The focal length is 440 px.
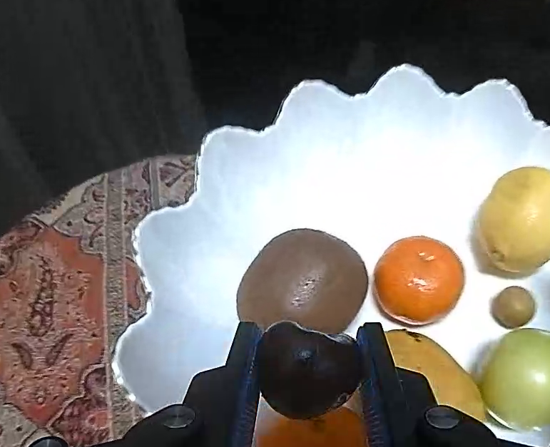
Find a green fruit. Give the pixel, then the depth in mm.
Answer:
(527,376), 155 mm

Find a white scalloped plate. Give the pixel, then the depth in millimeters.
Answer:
(372, 167), 255 millimeters

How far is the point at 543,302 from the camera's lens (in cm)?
21.5

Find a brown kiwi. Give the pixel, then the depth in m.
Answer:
(302, 281), 0.189 m

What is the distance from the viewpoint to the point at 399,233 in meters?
0.249

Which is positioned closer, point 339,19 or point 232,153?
point 232,153

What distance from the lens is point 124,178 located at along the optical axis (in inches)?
12.39

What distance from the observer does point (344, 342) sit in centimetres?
11.1

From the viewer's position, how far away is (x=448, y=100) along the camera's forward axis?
247mm

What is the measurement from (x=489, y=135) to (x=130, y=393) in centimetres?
23.9

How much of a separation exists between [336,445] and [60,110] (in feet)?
1.286

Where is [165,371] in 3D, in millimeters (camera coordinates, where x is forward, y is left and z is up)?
(170, 46, -61)

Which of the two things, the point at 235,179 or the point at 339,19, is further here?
the point at 339,19

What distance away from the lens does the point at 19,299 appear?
0.841ft

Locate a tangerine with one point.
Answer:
(418, 278)

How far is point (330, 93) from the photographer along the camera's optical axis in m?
0.246

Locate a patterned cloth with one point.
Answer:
[42,296]

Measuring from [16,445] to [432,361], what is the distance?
22.8 cm

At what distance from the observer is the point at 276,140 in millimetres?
240

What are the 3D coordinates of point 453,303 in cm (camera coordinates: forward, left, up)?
(20.4, -8.8, -4.0)

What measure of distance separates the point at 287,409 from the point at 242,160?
0.148 metres

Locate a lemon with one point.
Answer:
[525,218]

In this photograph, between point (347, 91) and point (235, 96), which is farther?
point (235, 96)
